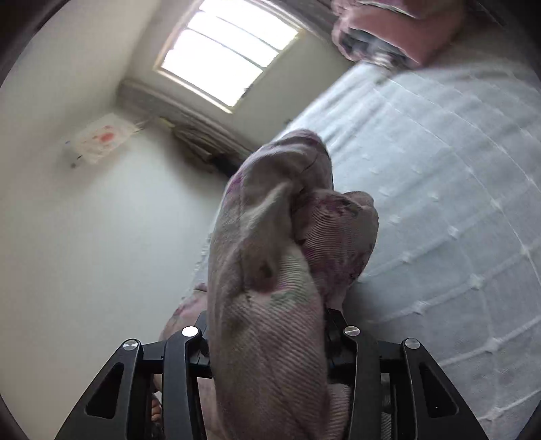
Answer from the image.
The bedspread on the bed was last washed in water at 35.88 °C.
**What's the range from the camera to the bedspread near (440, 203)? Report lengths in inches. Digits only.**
8.0

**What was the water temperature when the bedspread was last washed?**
35.88 °C

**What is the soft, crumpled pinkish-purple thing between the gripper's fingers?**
It is a piece of cloth.

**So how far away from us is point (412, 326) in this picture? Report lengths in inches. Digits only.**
6.6

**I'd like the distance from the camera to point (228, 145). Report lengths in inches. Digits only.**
89.2

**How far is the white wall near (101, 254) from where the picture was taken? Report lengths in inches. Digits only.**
49.9

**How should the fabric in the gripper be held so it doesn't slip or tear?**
Grip it firmly and lift slowly.

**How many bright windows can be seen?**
There is one bright window.

